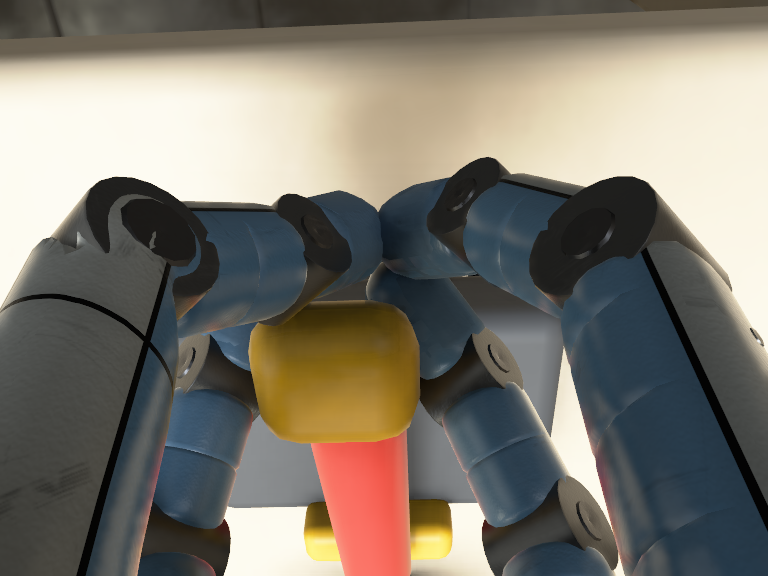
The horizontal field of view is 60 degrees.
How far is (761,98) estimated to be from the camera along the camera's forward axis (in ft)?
0.695

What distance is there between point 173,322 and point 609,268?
0.048 metres

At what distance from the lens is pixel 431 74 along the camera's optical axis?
21.0 centimetres

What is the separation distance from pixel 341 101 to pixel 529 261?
144 millimetres

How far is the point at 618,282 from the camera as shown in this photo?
0.229 feet

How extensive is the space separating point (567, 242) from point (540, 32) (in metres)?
0.157

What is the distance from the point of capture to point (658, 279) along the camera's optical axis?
0.220 feet

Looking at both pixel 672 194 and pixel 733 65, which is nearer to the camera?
pixel 733 65

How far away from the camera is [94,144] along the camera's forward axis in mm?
222

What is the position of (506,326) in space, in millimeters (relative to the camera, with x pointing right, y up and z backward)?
(41, -13, -224)

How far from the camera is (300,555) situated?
35.3 cm

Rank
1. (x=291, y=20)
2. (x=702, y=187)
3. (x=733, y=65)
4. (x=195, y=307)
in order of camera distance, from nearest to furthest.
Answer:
(x=195, y=307) → (x=733, y=65) → (x=702, y=187) → (x=291, y=20)

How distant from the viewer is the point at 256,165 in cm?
22.6

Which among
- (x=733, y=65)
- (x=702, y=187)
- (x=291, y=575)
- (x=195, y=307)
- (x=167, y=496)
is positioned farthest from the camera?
(x=291, y=575)

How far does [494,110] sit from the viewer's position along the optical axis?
0.215 m

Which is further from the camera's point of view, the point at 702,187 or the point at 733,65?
the point at 702,187

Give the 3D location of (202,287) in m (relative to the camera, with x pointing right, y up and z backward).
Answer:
(-0.021, 0.000, -0.078)

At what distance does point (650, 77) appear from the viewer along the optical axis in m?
0.209

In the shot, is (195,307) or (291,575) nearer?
(195,307)

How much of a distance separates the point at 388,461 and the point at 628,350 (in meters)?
0.114

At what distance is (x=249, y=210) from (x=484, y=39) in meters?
0.144

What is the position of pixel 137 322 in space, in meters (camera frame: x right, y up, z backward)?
(-0.025, -0.003, -0.066)

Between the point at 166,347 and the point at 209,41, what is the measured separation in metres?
0.181
